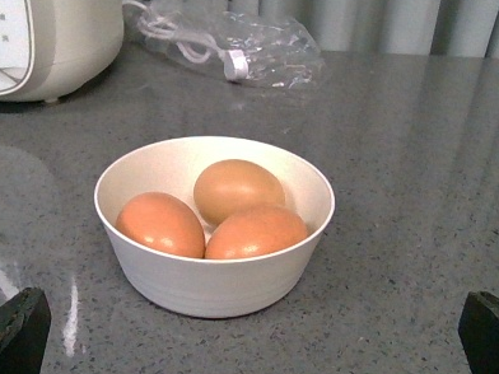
Question: How far is the white bowl at (194, 286) displaced sideways from the gripper fingers?
Answer: 13 mm to the left to line up with the white bowl at (194, 286).

Question: The distance from the gripper fingertips to the top egg at (233, 185) is what?
Answer: 173 mm.

Question: Robot, how far forward along the tool axis is the white bowl at (194, 286) from your fingertips?
Answer: 92 mm or so.

